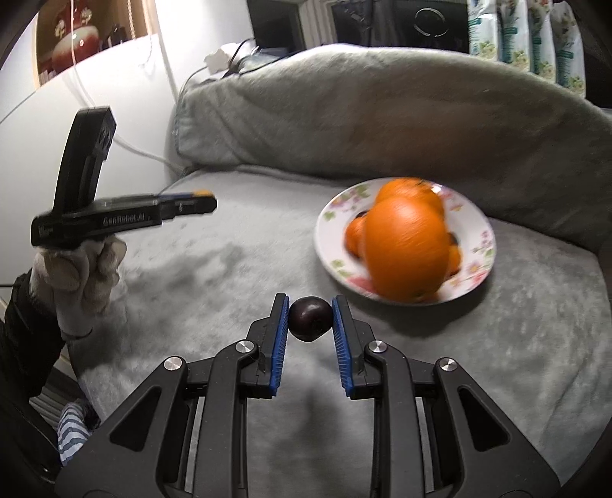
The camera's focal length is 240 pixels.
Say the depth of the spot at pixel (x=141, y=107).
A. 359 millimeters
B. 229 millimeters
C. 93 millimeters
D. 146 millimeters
A. 359 millimeters
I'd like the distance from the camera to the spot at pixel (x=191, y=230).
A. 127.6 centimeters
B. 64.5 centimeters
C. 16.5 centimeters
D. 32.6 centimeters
D. 32.6 centimeters
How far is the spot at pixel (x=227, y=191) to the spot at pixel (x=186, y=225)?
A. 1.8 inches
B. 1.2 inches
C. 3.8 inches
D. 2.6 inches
C. 3.8 inches
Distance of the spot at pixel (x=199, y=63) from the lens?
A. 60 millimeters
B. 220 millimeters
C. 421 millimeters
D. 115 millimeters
C. 421 millimeters
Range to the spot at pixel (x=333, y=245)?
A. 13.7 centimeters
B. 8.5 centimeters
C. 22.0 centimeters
C. 22.0 centimeters
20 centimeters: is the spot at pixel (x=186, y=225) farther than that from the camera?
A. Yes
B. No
A. Yes
